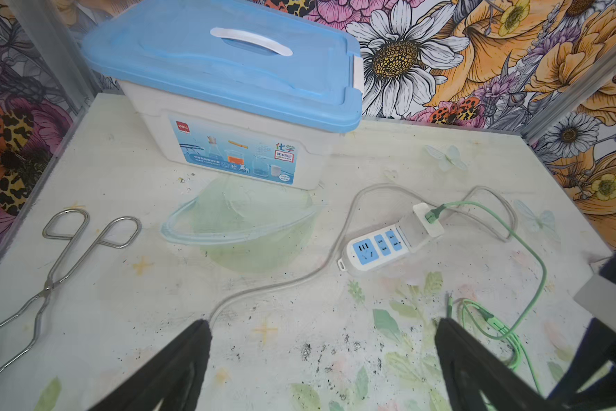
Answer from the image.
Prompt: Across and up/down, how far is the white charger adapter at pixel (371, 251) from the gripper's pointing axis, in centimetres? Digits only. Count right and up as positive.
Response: [+7.2, -14.6]

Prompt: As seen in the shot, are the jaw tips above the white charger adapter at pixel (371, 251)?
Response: no

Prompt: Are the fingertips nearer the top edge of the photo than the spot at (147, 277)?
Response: no

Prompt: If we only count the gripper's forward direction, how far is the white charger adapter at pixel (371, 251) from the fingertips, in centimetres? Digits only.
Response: 23.8

